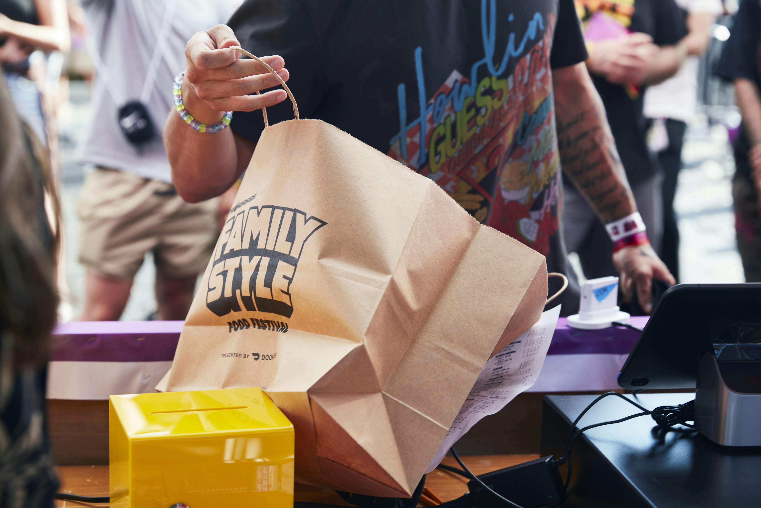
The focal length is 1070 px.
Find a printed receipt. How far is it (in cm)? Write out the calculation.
Position in the image: (502, 380)
Opposite edges: (426, 471), (558, 305)
Apparent size = √((558 - 426)² + (471 - 305)²) = 212 px
Actual size ≈ 25.6 cm
Depth = focal length · actual size / apparent size = 1070 · 25.6 / 212 = 129.2 cm
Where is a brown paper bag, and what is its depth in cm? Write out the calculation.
Position in the image: (355, 305)
Opposite edges: (252, 56), (428, 461)
Apparent size = √((428 - 252)² + (461 - 56)²) = 442 px
Actual size ≈ 49.4 cm
Depth = focal length · actual size / apparent size = 1070 · 49.4 / 442 = 119.6 cm
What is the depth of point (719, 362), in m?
1.325
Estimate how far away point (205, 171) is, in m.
1.551
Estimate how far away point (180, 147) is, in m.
1.547
